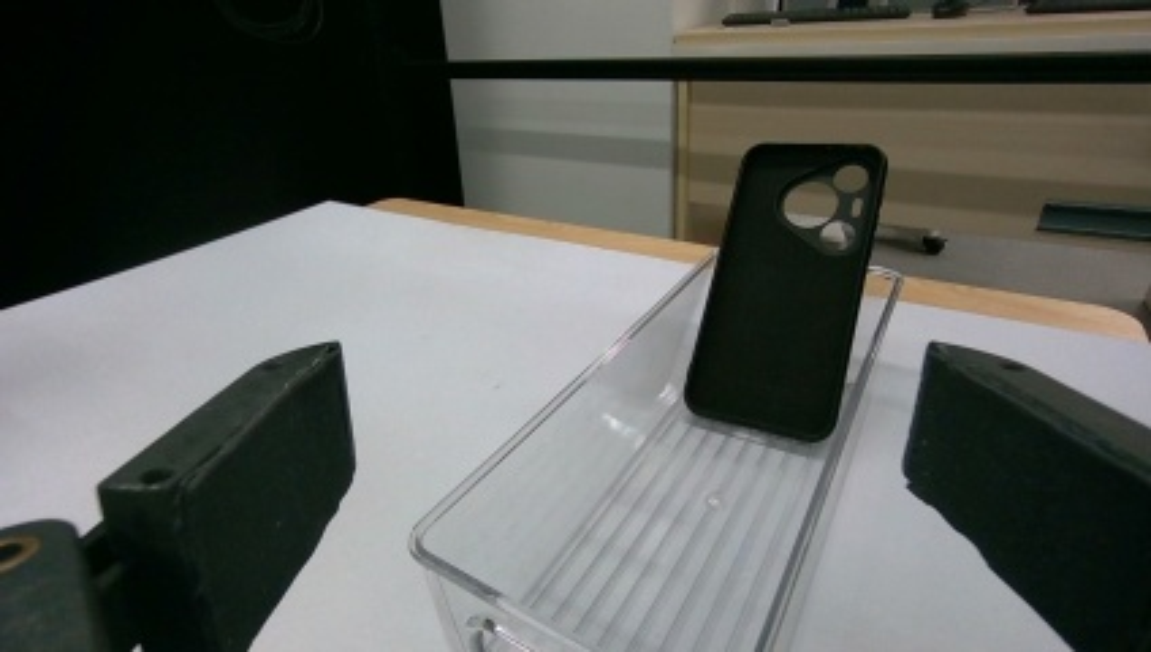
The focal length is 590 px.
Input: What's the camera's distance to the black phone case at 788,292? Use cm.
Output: 31.9 cm.
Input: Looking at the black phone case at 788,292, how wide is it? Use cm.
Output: 7.6 cm.
